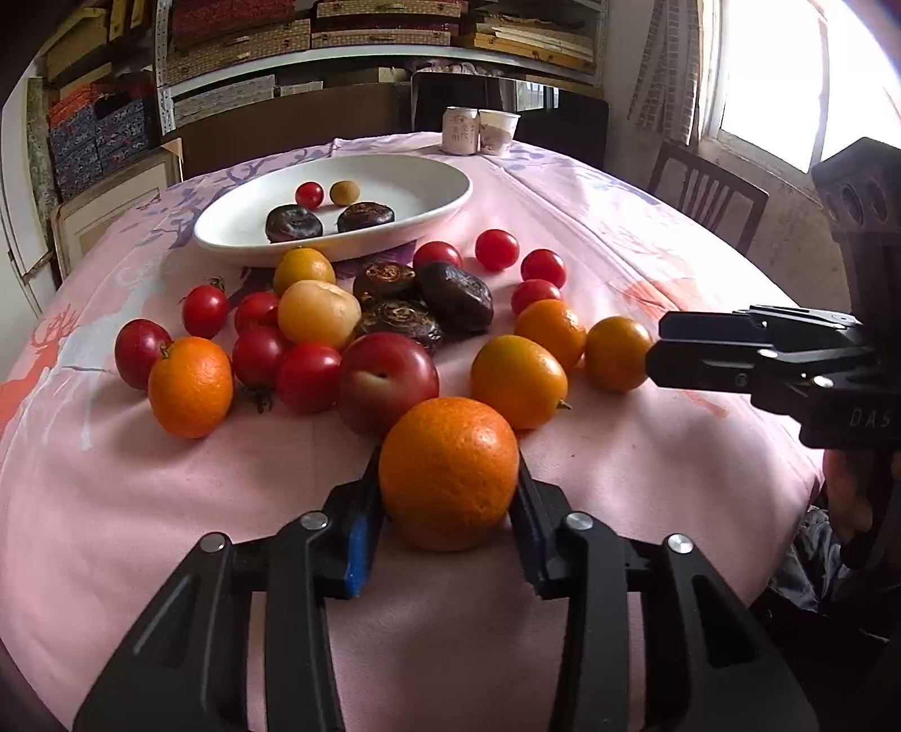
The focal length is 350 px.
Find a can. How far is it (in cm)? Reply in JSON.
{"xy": [461, 120], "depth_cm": 48.0}
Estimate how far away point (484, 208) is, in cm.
33.0
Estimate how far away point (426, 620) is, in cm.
8.3
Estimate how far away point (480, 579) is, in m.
0.093
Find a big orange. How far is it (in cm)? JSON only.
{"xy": [449, 463], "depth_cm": 8.8}
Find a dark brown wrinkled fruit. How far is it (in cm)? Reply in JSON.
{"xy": [289, 222], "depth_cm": 20.9}
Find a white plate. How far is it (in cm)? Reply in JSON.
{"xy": [423, 191], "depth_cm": 32.1}
